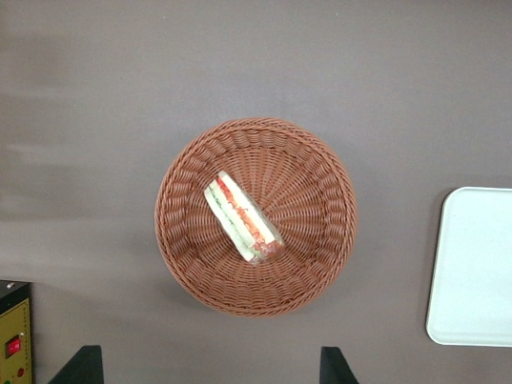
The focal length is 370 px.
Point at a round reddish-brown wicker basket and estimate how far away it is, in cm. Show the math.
Position in the image: (192, 257)
Edges: (154, 217), (357, 217)
Size in the image = 357 - 154 = 203 px
Real size ~ 29.3 cm
Distance from the camera = focal length * real size / size in the image = 370 * 29.3 / 203 = 53.4 cm
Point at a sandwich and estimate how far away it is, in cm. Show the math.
Position in the image: (241, 219)
Edges: (224, 230), (255, 205)
Size in the image = sqrt((255 - 224)**2 + (230 - 205)**2) = 40 px
Real size ~ 5.4 cm
Distance from the camera = focal length * real size / size in the image = 370 * 5.4 / 40 = 50.0 cm
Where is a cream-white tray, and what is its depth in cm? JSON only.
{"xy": [492, 268], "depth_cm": 60.1}
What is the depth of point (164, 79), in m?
0.558
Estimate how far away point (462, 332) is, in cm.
62.1
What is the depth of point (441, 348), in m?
0.630
